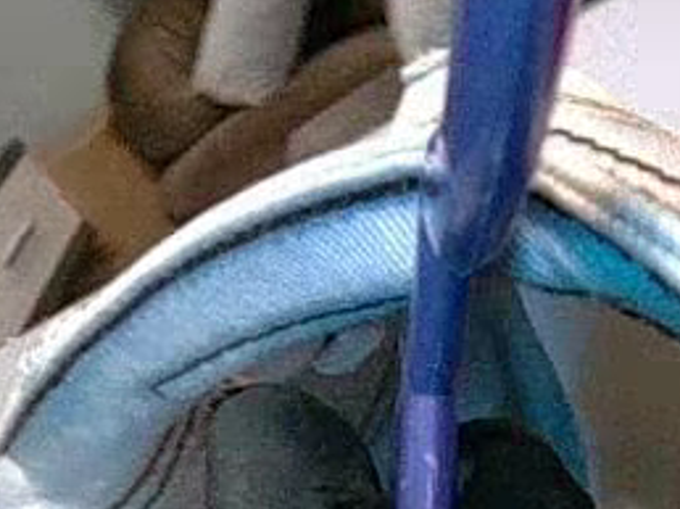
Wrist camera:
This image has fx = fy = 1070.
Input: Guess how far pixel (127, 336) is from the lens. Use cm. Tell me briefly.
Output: Close to 12.6 cm.
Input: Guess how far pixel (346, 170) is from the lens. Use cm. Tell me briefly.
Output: Close to 9.3 cm.
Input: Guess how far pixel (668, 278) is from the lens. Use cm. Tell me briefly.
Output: Close to 7.9 cm.
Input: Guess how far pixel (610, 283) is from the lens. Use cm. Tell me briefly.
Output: Close to 8.5 cm.
